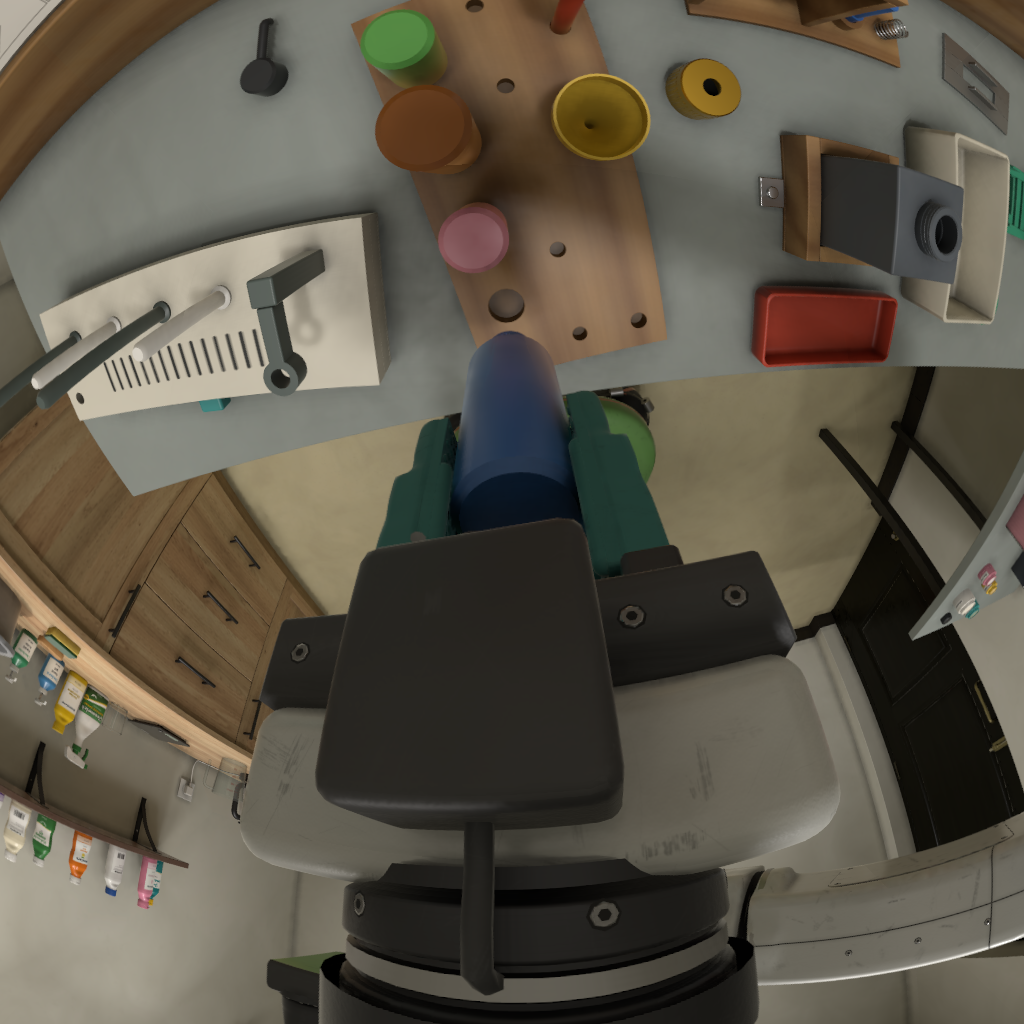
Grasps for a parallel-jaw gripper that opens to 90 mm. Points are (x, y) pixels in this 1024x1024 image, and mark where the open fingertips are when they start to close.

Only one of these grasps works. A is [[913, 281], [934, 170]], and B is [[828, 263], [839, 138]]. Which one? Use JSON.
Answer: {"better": "A", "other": "misses"}

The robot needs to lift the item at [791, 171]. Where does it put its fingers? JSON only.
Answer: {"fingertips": [[893, 284], [907, 154]]}

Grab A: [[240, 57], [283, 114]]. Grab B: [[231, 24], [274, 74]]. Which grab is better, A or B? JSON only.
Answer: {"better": "A", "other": "finger_hits_object"}

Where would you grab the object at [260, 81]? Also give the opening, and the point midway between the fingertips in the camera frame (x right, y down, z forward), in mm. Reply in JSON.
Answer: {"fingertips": [[228, 82], [309, 49]], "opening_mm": 65, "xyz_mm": [-165, -301, 155]}

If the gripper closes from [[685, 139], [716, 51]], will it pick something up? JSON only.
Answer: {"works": true}

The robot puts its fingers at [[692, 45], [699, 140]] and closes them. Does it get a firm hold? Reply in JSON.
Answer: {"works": true}

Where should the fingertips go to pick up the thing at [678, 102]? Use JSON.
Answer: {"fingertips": [[674, 53], [718, 131]]}

